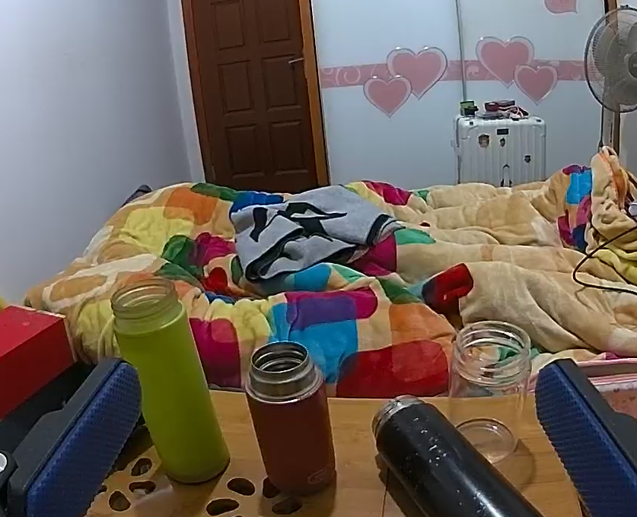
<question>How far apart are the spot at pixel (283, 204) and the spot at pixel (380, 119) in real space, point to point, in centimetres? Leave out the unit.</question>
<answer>133.9</answer>
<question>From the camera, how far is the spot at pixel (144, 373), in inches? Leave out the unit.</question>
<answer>13.5</answer>
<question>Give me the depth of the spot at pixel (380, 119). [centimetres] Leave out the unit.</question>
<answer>224.3</answer>
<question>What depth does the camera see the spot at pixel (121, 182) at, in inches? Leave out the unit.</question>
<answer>90.4</answer>
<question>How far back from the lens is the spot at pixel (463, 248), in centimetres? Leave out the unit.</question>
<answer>90.3</answer>
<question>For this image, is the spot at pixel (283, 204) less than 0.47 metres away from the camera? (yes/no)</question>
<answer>no</answer>
